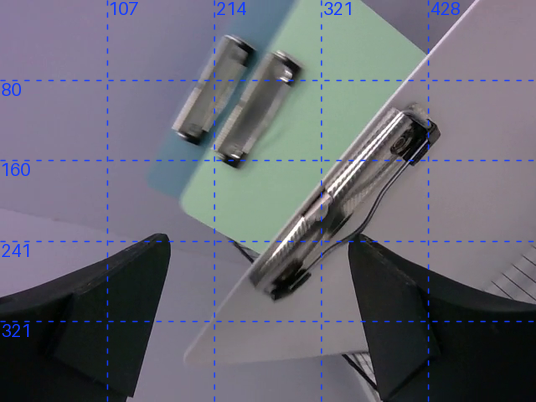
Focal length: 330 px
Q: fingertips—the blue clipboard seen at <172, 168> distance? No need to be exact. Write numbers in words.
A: Seventeen centimetres
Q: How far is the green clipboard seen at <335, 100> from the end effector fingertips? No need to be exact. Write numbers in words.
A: Fifteen centimetres
